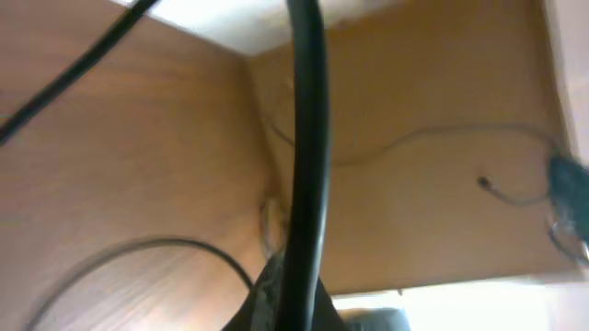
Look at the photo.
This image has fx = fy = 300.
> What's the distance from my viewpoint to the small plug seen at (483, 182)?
About 79.9 centimeters.
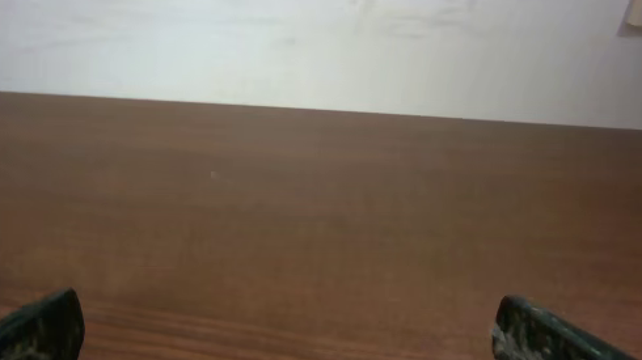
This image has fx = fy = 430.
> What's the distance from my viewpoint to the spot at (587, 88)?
About 58.8 centimeters.
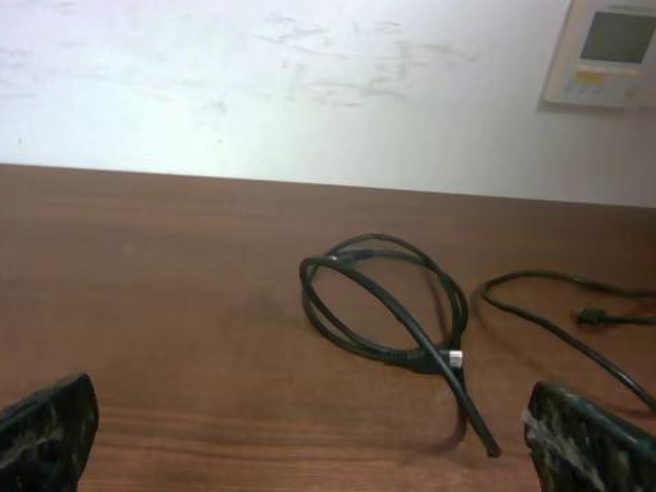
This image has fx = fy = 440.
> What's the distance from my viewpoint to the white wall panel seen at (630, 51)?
About 54.6 centimeters.
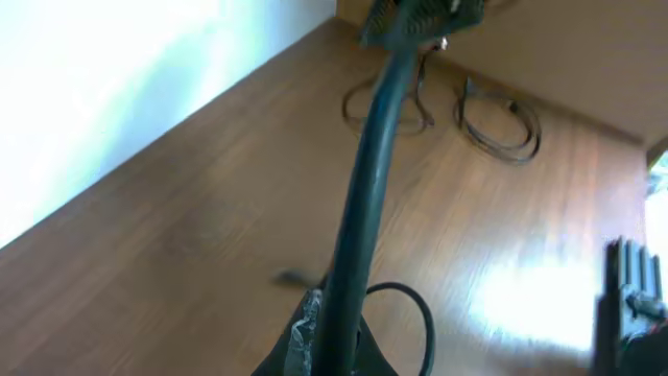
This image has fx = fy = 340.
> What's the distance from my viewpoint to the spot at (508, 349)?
About 43.1 centimeters.
